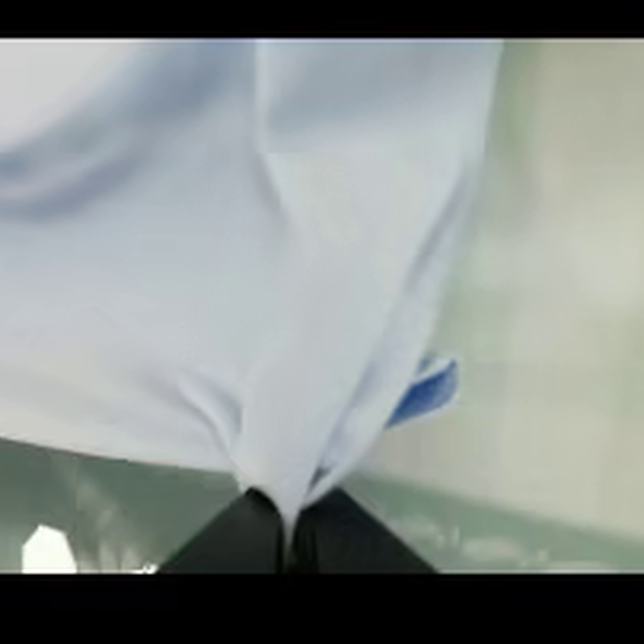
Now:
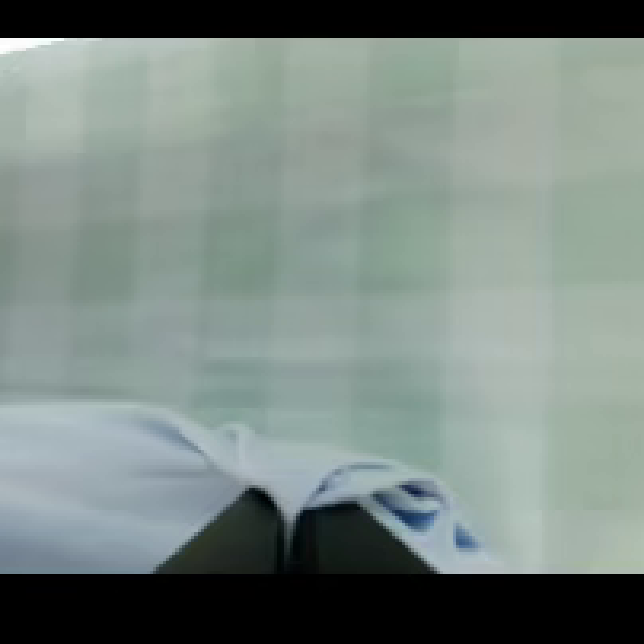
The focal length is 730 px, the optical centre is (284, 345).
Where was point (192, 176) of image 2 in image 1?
out of view
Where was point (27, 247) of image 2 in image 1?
out of view
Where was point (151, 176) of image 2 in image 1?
out of view
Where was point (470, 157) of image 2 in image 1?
out of view
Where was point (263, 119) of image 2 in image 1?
out of view
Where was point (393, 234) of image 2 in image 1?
out of view
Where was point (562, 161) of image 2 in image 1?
out of view
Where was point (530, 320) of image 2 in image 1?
out of view
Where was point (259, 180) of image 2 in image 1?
out of view
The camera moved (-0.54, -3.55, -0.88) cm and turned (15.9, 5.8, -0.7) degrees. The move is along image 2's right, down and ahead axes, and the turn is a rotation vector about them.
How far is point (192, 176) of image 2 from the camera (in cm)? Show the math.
Match in image 1: out of view, so can't triangulate
Estimated depth ≈ 37.0 cm
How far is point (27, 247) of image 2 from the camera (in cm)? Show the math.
Match in image 1: out of view, so can't triangulate
Estimated depth ≈ 41.1 cm
